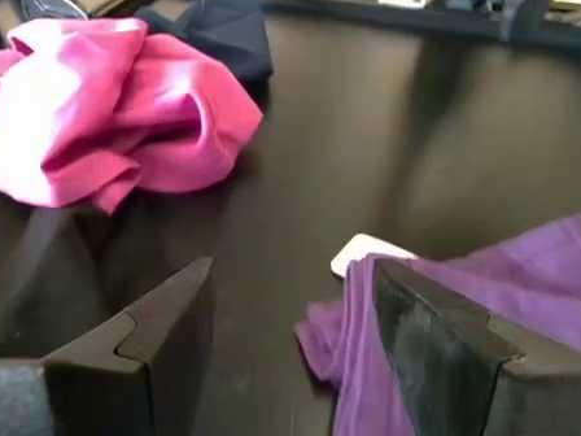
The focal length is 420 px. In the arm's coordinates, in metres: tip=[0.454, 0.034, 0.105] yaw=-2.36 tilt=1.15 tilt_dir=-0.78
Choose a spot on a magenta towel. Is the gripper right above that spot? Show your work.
Magenta towel: pixel (95, 112)
Spot straight below the gripper: (292, 427)
Gap right in the picture ≈ -0.108 m
Gap up in the picture ≈ 0.148 m
Picture right, in the arm's axes = (cos(yaw), sin(yaw)) = (cos(-2.36), sin(-2.36)) = (-0.710, -0.704)
Picture up, in the arm's axes = (-sin(yaw), cos(yaw)) = (0.704, -0.710)
Move = gap right × picture right + gap up × picture up = -0.108 × (-0.710, -0.704) + 0.148 × (0.704, -0.710) = (0.181, -0.029) m
Target = tip + move = (0.454, 0.034) + (0.181, -0.029) = (0.635, 0.005) m
Length of the move = √(0.181² + (-0.029)²) = 0.183 m
Lined up (within 0.02 m)? 0.183 ≥ 0.02, so no
